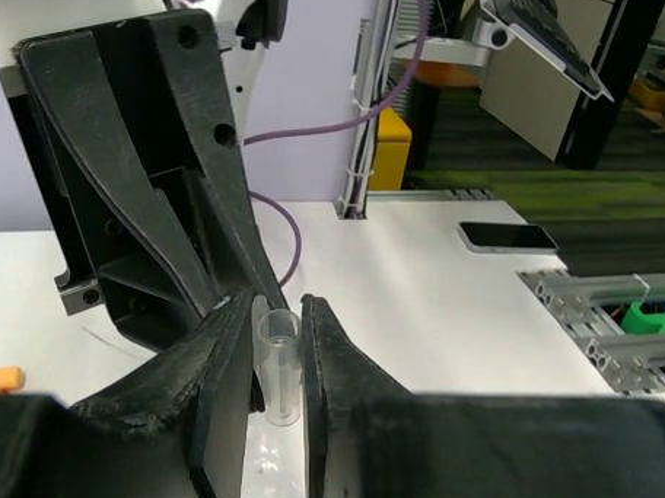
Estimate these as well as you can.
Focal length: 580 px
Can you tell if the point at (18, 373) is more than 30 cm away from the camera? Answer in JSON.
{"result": true}
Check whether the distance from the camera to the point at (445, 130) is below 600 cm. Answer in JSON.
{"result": true}
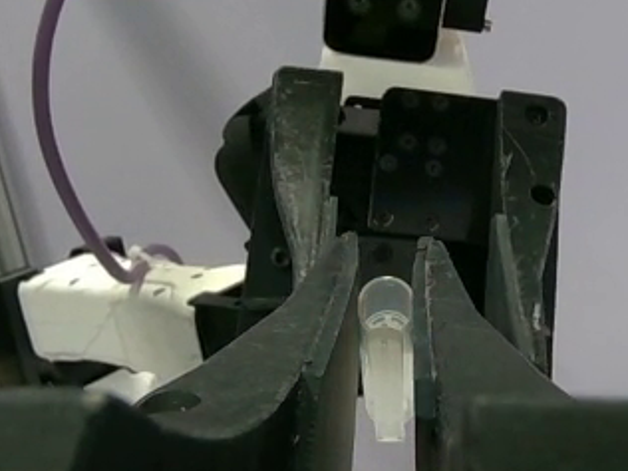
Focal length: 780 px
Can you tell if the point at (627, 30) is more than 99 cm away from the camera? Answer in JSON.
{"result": false}
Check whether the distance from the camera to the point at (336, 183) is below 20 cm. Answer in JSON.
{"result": false}
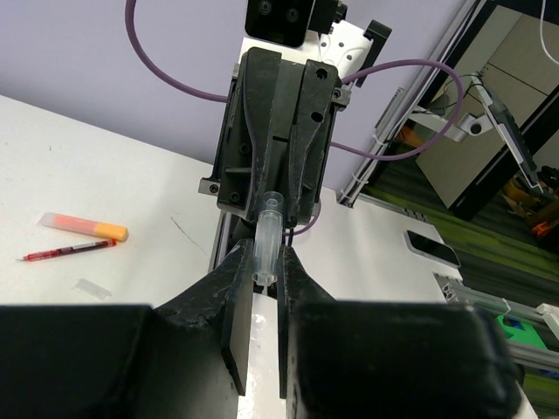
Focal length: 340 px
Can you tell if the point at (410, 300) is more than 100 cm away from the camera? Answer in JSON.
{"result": false}
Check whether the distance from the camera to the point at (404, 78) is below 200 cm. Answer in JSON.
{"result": true}
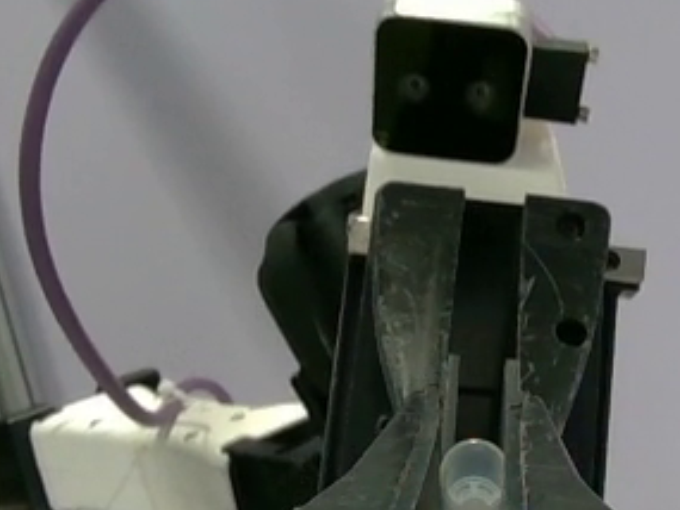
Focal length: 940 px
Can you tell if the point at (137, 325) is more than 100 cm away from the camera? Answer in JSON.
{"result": false}
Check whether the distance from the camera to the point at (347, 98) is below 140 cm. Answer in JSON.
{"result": true}
